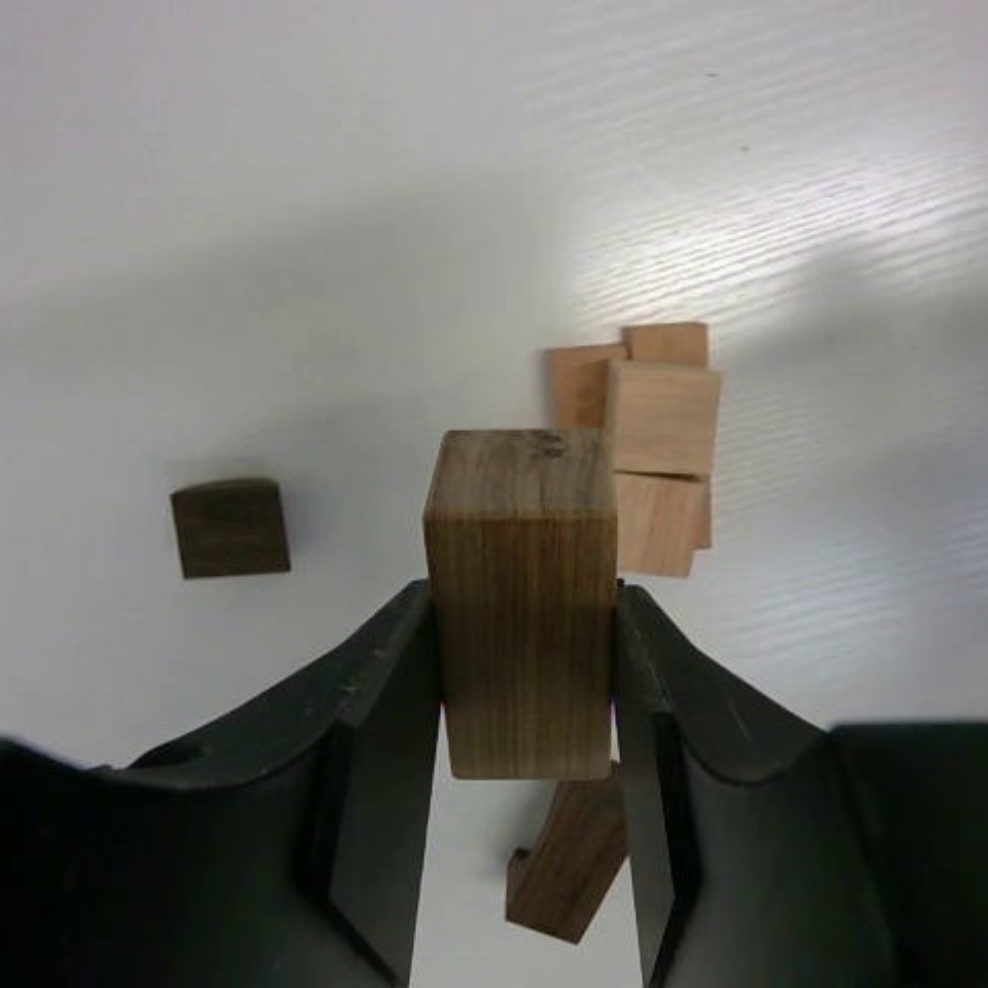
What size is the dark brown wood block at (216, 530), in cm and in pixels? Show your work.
Real size ≈ 3.4 cm
Opposite edges: (178, 535), (282, 522)
Apparent size = √((282 − 178)² + (535 − 522)²) = 105 px
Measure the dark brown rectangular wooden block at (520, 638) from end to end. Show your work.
Real size ≈ 6.3 cm
Opposite edges: (520, 431), (520, 777)
Apparent size = 777 − 431 = 346 px
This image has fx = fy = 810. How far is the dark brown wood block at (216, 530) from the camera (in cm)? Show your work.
Depth = focal length × real size / apparent size = 810 × 3.4 / 105 = 26.2 cm
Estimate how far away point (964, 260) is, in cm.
26.2
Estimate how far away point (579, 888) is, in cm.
28.5
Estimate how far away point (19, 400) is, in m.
0.27
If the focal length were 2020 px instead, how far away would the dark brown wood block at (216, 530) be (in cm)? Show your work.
Depth = focal length × real size / apparent size = 2020 × 3.4 / 105 = 65.4 cm
